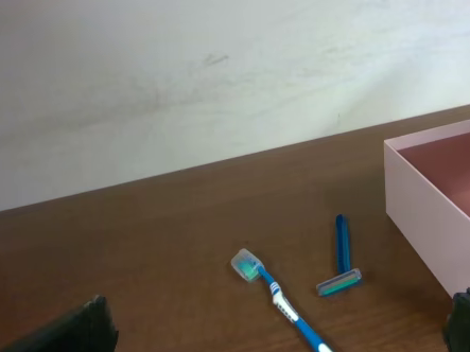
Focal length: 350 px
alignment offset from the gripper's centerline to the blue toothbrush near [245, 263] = Left: 1.5 in, then down: 5.9 in.
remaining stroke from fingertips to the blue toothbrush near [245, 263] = 8.5 in.
